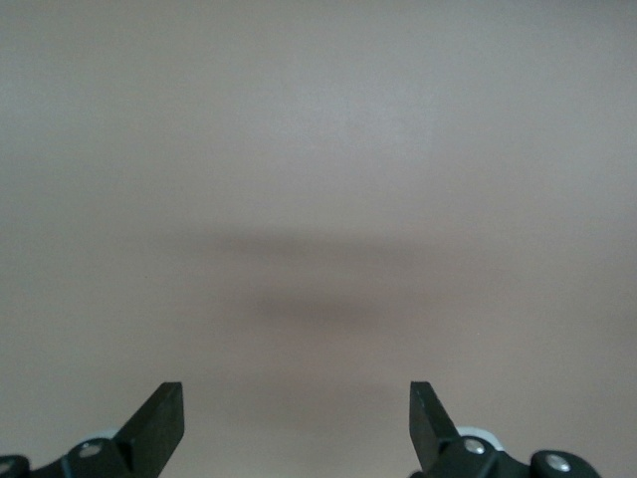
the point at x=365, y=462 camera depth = 57.6 centimeters
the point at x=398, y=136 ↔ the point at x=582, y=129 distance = 23.1 centimeters
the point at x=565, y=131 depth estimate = 48.0 centimeters
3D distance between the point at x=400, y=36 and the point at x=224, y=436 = 60.2 centimeters
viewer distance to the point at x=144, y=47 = 47.5 centimeters
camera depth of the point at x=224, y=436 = 57.5 centimeters
